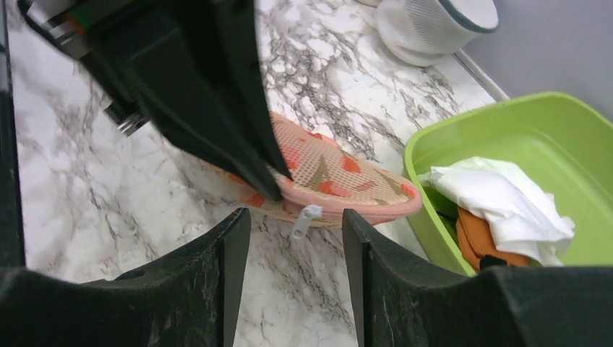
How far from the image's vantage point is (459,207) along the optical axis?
0.35 m

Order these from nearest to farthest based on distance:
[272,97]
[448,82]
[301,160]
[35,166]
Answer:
[301,160] → [35,166] → [272,97] → [448,82]

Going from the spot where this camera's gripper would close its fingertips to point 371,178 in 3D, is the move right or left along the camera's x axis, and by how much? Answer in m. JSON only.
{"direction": "right", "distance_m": 0.053}

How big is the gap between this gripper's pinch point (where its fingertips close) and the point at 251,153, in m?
0.04

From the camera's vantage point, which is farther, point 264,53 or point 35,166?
point 264,53

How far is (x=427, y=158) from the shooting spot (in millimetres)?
429

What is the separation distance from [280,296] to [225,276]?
24.8 centimetres

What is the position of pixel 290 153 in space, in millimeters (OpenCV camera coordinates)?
(-13, -16, 222)

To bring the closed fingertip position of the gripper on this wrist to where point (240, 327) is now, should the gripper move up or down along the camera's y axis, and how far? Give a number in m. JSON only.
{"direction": "down", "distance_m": 0.132}

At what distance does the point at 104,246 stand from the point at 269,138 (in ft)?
0.88

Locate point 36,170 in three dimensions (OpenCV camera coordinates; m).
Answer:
(-0.314, -0.006, 0.357)

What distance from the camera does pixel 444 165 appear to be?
450 mm

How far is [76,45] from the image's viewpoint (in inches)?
4.00

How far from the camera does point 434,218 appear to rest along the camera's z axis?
317 millimetres

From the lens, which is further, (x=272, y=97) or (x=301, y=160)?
(x=272, y=97)

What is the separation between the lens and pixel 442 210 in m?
0.40

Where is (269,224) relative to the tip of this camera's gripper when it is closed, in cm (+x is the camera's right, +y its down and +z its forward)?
(-4.0, 3.9, 22.0)

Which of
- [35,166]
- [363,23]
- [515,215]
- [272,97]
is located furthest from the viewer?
[363,23]

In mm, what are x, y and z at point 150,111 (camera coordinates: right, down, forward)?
(-75, -30, 148)

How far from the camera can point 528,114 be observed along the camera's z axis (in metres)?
0.47

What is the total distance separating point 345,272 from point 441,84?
391 mm

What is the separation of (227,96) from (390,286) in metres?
0.11

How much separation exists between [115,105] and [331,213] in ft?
0.42

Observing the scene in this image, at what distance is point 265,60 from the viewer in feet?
1.69

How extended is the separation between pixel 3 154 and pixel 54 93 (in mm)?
102

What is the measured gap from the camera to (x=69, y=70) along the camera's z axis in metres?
0.44
